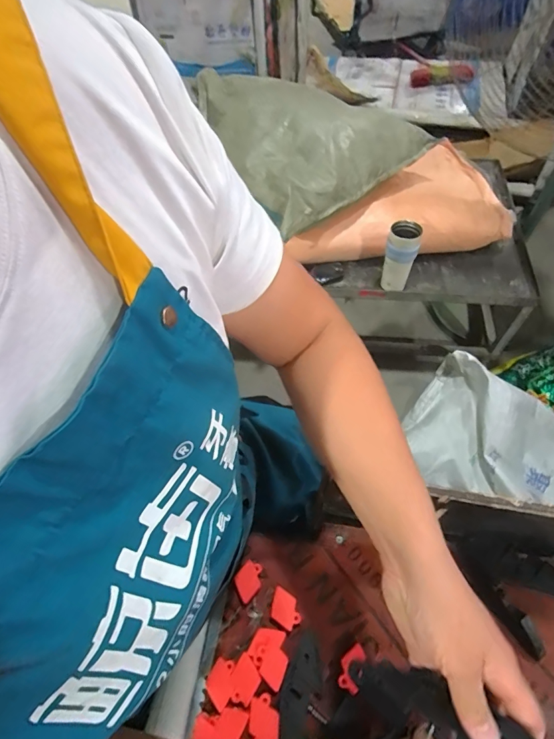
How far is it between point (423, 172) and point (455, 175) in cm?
10.0

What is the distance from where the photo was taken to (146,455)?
8.68 inches

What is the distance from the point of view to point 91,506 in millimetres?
201

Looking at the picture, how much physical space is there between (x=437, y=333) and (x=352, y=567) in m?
1.283

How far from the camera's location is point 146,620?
0.227 metres

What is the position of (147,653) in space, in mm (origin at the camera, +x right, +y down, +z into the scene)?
(-76, 166, 230)

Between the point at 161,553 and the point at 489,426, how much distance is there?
121.4 centimetres

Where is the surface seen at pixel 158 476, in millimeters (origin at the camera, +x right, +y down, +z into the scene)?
(-71, 64, 236)

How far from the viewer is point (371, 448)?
31.8 cm

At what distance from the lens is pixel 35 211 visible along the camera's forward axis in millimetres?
166

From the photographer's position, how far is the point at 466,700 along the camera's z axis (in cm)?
25.5

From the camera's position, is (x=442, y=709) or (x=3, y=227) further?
(x=442, y=709)

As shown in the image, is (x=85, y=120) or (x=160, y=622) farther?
(x=160, y=622)

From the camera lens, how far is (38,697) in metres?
0.186

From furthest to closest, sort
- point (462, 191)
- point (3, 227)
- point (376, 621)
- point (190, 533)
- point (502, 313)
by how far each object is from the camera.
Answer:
point (502, 313)
point (462, 191)
point (376, 621)
point (190, 533)
point (3, 227)

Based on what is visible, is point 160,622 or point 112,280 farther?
point 160,622

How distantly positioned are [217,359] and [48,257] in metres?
0.117

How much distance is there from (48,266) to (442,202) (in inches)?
49.58

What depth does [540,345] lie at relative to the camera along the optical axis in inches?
56.14

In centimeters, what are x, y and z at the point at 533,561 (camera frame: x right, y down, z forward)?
(30.4, 22.7, 46.7)

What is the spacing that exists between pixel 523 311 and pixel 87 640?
4.356ft

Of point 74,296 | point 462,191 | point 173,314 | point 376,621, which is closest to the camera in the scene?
point 74,296

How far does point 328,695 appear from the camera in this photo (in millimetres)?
410
